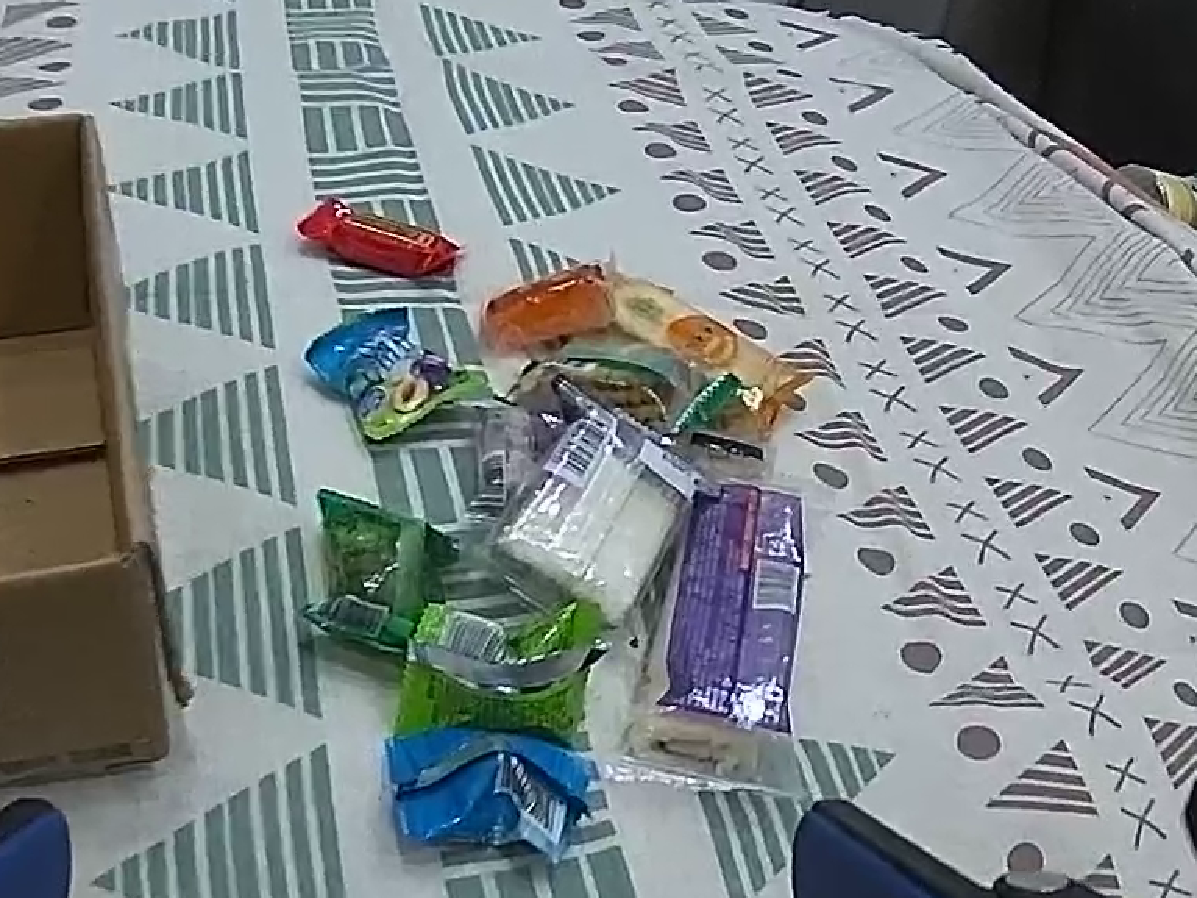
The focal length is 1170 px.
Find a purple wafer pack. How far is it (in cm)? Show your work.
Location: (735, 608)
Edges: (674, 596), (798, 616)
Size in the image = √((798 - 674)² + (616 - 596)²) = 126 px
Actual size ≈ 4.1 cm
Distance from the camera = focal length · actual size / size in the image = 1170 · 4.1 / 126 = 38.1 cm
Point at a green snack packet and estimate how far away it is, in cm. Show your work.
Location: (387, 566)
Edges: (347, 639), (390, 512)
Size in the image = √((390 - 347)² + (639 - 512)²) = 134 px
Actual size ≈ 4.2 cm
Distance from the camera = focal length · actual size / size in the image = 1170 · 4.2 / 134 = 36.7 cm
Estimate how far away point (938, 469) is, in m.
0.466
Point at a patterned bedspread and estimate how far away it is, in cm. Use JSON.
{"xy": [1082, 572], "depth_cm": 43.1}
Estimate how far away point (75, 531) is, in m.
0.361
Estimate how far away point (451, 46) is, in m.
0.634
